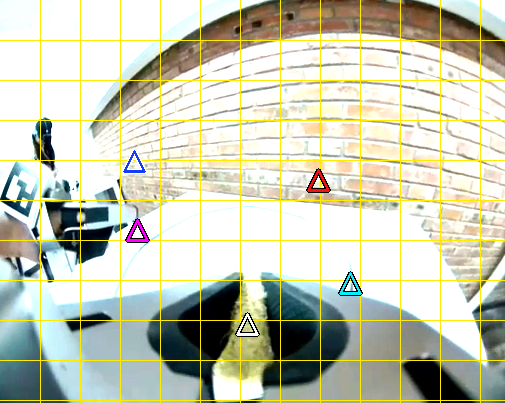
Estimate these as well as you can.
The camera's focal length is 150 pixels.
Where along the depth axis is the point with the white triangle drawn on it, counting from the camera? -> 0.083 m
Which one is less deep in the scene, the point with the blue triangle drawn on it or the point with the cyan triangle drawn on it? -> the point with the cyan triangle drawn on it
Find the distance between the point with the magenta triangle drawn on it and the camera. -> 0.374 m
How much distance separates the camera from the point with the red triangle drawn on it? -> 0.500 m
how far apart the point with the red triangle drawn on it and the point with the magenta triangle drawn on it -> 0.595 m
